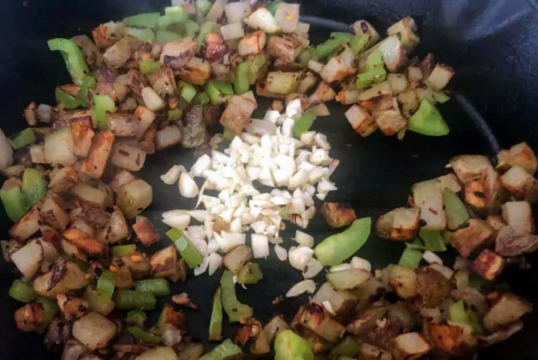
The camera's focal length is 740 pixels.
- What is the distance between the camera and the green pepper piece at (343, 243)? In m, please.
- 0.333 m
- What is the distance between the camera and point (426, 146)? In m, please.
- 0.373 m
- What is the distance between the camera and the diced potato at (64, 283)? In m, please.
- 0.311 m
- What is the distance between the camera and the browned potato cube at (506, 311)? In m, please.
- 0.302 m
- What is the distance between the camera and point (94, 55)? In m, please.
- 0.385 m
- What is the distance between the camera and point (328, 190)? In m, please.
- 0.357 m
